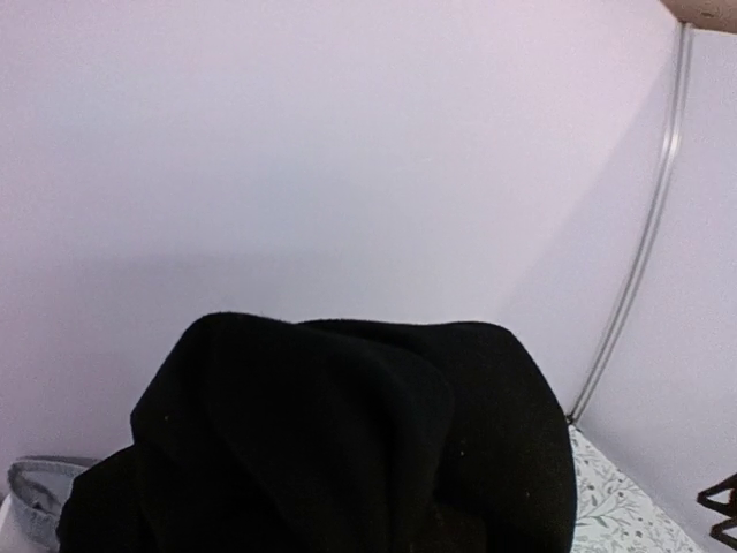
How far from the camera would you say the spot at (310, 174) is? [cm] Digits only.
36.6
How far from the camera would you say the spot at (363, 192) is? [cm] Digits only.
39.7
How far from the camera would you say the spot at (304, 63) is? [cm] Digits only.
31.9
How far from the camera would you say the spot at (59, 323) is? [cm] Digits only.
31.2
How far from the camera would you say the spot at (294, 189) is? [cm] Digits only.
36.5
